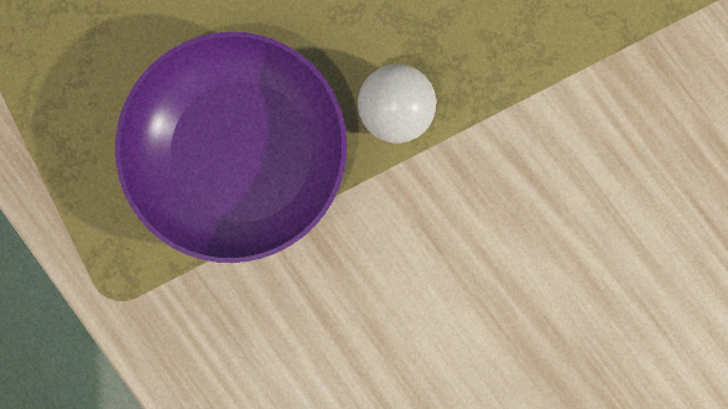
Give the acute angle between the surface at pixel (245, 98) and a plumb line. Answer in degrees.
90°
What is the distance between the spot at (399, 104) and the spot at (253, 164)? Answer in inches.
3 inches
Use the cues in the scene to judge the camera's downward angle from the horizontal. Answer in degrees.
87°
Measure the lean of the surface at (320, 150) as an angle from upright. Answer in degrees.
54°
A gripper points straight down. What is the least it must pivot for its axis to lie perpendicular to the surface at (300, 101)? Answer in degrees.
34°
